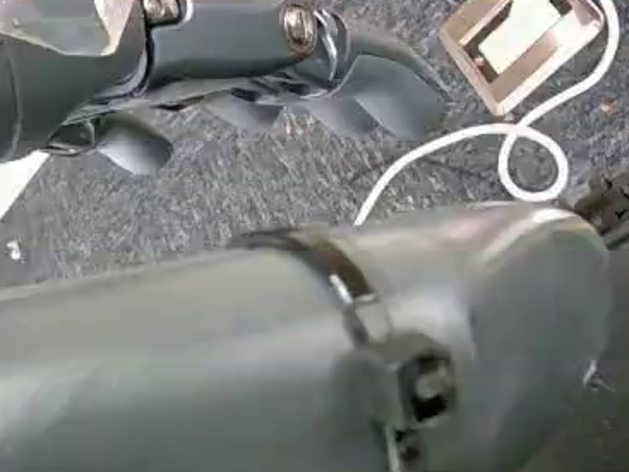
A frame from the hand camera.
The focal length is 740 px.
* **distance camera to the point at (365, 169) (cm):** 72.7
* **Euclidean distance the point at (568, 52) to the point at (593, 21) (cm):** 3.1
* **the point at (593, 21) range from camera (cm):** 66.9
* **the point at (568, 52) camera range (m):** 0.679
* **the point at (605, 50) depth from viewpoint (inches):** 25.8
